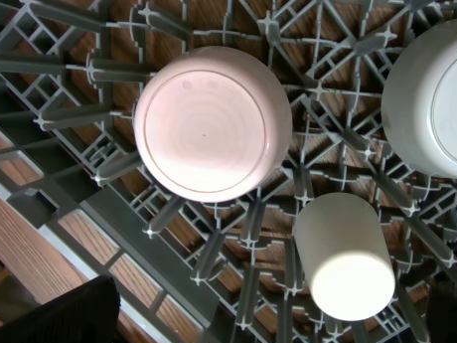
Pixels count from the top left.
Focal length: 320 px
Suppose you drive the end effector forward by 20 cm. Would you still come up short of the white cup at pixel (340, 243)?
No
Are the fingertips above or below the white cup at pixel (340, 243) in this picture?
The fingertips appear below the white cup at pixel (340, 243) in the picture.
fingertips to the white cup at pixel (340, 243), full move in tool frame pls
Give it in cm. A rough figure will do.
You'd move 4 cm right, 6 cm down and 10 cm forward.
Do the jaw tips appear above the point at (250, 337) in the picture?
Yes.
